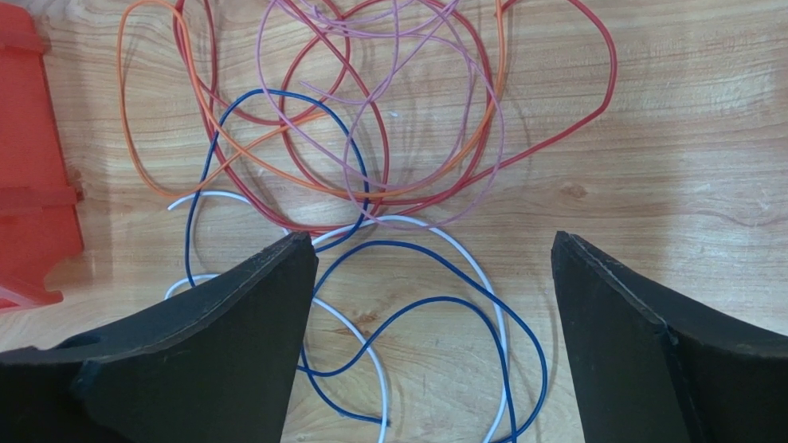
(1) Tell me the along-axis distance from the gripper's tips to the red plastic bin @ 5,233.
Solution: 6.1 cm
(2) What's the left-right separation from the fingertips to the red plastic bin @ 5,233?
Solution: 21.2 cm left
